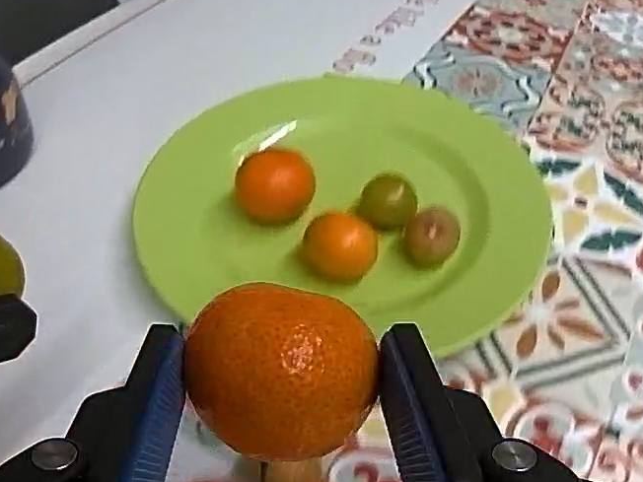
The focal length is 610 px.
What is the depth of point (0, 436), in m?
0.23
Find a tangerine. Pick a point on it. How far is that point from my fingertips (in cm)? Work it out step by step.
Where the fingertips would meet: pixel (287, 344), depth ≈ 12.9 cm
Tangerine: pixel (281, 372), depth ≈ 10.4 cm
Ahead = object depth - fingertip depth = 10.4 - 12.9 = -2.5 cm
Right of the fingertips ≈ -0.1 cm
Down from the fingertips ≈ -0.2 cm
Straight-line distance = √(ahead² + right² + down²) = √((-2.5)² + (-0.1)² + (-0.2)²) = 2.5 cm
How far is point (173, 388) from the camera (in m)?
0.11
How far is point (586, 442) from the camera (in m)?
0.22
